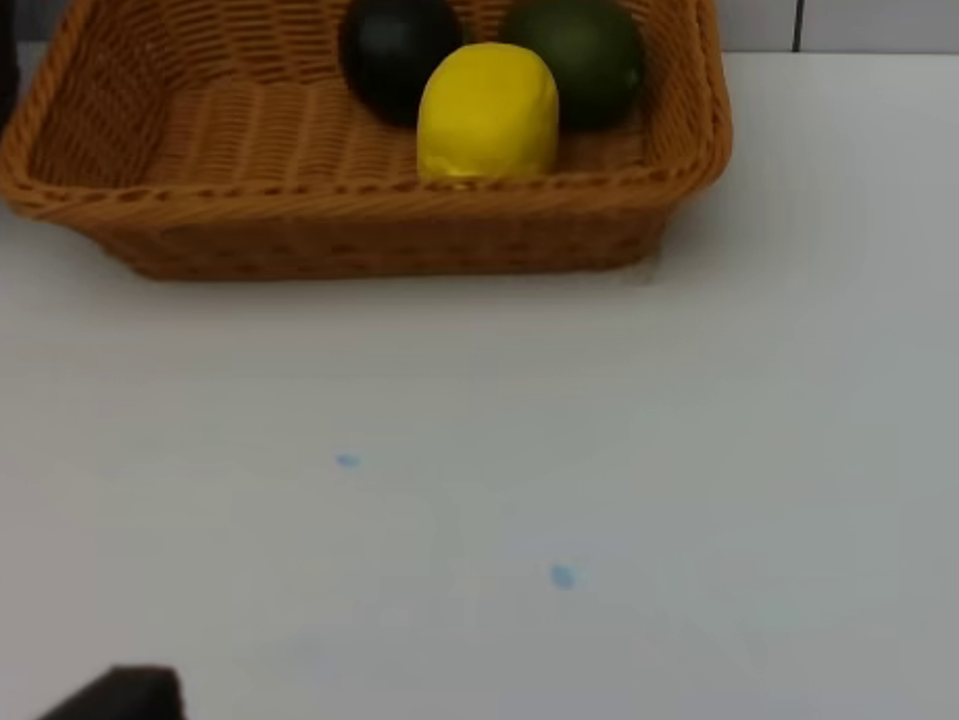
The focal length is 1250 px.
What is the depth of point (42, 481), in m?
0.471
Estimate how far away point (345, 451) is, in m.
0.479
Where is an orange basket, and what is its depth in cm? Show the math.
Position in the image: (363, 234)
Edges: (14, 120), (731, 107)
Size in the image = √((731 - 14)² + (120 - 107)²) = 717 px
Actual size ≈ 29.1 cm
Depth = focal length · actual size / size in the image = 1250 · 29.1 / 717 = 50.7 cm
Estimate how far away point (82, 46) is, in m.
0.557
